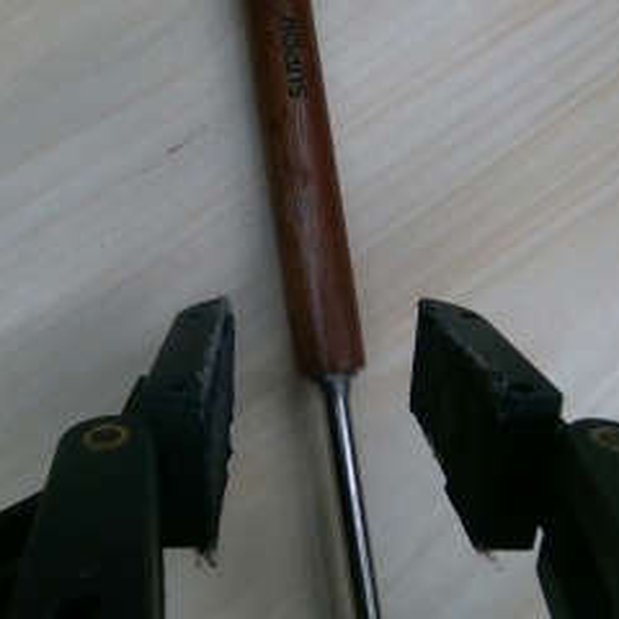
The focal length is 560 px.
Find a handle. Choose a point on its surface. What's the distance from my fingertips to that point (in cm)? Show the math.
Where the fingertips would meet: pixel (323, 347), depth: about 11.4 cm
Handle: pixel (305, 194), depth: about 13.9 cm
Forward = object depth - fingertip depth = 13.9 - 11.4 = 2.5 cm
Right of the fingertips: about -0.2 cm
Down from the fingertips: about -3.6 cm
Distance = sqrt(forward^2 + right^2 + down^2) = sqrt(2.5^2 + (-0.2)^2 + (-3.6)^2) = 4.4 cm
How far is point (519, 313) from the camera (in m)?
0.153
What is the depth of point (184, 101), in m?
0.149
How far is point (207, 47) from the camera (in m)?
0.151
